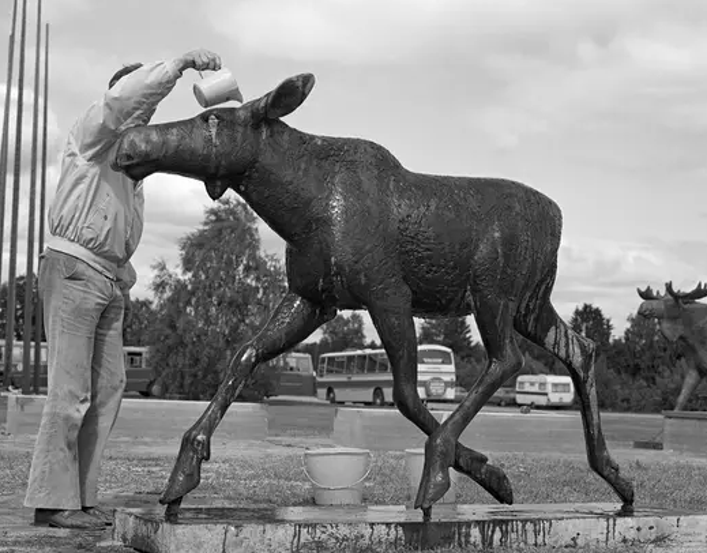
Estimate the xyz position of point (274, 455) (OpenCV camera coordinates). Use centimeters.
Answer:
(-89, 202, 1256)

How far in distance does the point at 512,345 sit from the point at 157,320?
3213 centimetres

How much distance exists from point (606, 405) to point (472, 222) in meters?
38.8

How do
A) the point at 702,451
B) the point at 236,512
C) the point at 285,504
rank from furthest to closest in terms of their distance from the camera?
the point at 702,451 > the point at 285,504 > the point at 236,512

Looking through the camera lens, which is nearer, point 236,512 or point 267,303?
point 236,512

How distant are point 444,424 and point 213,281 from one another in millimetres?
31269

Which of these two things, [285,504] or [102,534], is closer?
[102,534]

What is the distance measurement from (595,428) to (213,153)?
8.31ft

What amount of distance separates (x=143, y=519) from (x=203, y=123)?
1.78 meters

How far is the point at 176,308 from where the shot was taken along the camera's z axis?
3634 centimetres

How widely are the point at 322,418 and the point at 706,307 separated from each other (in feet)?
38.0

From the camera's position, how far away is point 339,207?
5.10 meters

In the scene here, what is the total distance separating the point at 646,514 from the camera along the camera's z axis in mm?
5609

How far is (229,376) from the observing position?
5.25 meters

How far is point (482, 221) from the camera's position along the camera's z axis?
17.8 ft

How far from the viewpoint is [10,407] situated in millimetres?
16143

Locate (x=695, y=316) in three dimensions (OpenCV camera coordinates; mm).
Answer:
(5174, 608, 16749)

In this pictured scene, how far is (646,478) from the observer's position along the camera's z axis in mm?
9666

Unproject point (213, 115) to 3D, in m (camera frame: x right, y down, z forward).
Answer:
(-0.64, -0.73, 5.03)

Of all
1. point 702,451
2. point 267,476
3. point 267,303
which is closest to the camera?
point 267,476

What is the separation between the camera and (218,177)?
5.05 m

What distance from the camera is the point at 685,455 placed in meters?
14.6
